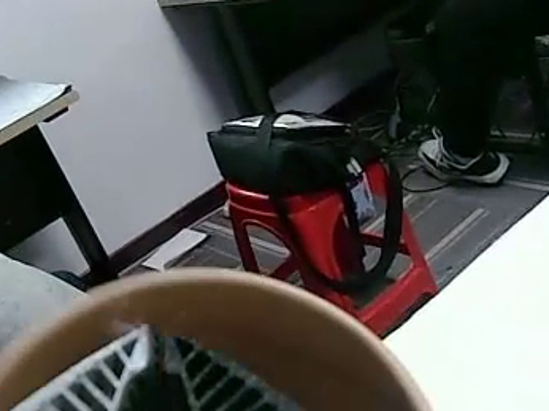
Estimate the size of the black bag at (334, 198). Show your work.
Real span ≈ 39.7 cm
Endpoints: (259, 116), (392, 262)
Apparent span = √((392 - 259)² + (262 - 116)²) = 197 px
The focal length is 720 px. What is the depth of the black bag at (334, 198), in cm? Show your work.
Depth = focal length · real span / apparent span = 720 · 39.7 / 197 = 145.1 cm
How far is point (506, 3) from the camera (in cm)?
168.5
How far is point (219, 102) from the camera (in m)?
2.483
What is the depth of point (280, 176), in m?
1.367
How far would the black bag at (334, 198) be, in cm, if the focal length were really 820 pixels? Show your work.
Depth = focal length · real span / apparent span = 820 · 39.7 / 197 = 165.2 cm
